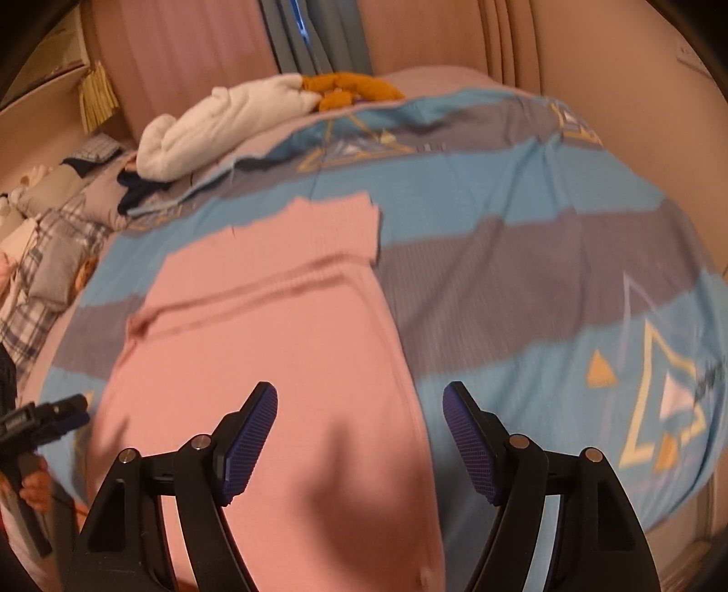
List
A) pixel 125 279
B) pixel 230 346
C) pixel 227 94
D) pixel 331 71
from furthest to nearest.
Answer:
pixel 331 71 > pixel 227 94 > pixel 125 279 > pixel 230 346

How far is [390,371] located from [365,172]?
371mm

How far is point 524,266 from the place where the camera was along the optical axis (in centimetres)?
23.3

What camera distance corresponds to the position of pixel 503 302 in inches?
8.38

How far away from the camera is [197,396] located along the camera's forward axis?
0.218 metres

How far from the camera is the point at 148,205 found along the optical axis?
0.646 m

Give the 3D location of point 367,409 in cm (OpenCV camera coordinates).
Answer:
(0.2, 6.5, 18.3)

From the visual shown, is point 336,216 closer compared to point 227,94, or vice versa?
point 336,216

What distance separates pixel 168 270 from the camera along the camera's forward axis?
1.253ft

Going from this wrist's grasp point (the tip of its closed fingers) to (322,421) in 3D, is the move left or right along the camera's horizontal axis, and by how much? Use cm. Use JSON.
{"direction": "left", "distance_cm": 3.0}

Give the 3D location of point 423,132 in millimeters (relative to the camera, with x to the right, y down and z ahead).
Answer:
(129, -391, 510)

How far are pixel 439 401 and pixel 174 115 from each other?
1.806 metres

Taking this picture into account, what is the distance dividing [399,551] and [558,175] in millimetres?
483

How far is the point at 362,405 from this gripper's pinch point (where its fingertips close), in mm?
63

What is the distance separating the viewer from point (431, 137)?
502 mm

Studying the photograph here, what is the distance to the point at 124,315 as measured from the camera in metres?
0.342

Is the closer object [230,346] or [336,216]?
[230,346]

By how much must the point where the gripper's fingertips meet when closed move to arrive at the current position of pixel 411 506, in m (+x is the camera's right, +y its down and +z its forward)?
(0.027, 0.076, 0.005)

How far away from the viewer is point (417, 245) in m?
0.284

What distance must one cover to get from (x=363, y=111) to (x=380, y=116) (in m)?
0.038

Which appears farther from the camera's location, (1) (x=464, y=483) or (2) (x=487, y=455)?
(1) (x=464, y=483)

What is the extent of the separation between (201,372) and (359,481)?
18.2 centimetres

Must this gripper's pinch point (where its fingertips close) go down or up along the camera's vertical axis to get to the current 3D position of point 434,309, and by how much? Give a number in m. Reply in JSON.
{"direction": "up", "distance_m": 0.039}

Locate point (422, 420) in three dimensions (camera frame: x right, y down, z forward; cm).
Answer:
(3.7, 6.7, 16.4)

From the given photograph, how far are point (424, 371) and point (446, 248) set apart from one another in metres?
0.139

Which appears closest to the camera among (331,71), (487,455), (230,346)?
(487,455)

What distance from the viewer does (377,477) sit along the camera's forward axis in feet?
0.491
